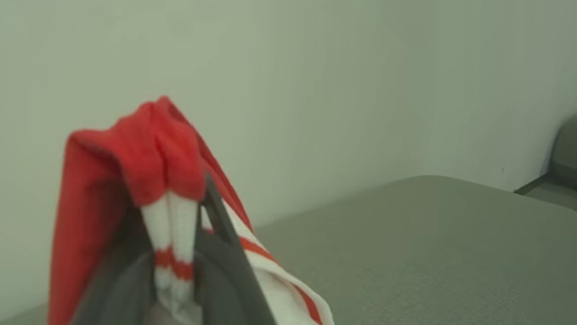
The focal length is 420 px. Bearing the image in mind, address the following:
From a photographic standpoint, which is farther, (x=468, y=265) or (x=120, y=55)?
(x=468, y=265)

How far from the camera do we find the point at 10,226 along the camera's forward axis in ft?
1.44

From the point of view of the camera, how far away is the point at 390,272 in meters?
0.58

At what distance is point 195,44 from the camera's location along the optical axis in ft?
1.78

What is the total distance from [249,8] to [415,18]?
390 millimetres

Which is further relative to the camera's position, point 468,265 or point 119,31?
point 468,265

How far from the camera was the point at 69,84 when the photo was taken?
0.44m

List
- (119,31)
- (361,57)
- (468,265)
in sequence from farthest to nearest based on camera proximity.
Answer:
1. (361,57)
2. (468,265)
3. (119,31)

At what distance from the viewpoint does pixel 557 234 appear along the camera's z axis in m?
0.72

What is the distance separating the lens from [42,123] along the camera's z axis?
0.43 metres

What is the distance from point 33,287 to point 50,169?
0.537 feet

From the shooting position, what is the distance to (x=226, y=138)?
0.62m

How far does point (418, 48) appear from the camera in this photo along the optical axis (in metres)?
0.88

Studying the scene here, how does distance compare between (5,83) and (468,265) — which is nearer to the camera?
(5,83)

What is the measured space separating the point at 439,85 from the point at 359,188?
0.28 meters

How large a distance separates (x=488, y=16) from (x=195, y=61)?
0.73 metres

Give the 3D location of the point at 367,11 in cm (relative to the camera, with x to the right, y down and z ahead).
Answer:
(12.9, -25.4, 74.6)

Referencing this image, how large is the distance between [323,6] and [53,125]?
0.44m

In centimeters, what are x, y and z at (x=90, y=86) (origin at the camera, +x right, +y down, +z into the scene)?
(-23.3, -9.2, 46.2)

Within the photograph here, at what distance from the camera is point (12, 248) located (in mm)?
449

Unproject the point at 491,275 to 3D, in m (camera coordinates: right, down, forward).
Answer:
(0.260, 0.147, 0.602)

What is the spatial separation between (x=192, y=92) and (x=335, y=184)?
0.39m

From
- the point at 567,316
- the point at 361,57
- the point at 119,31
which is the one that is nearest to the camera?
the point at 119,31
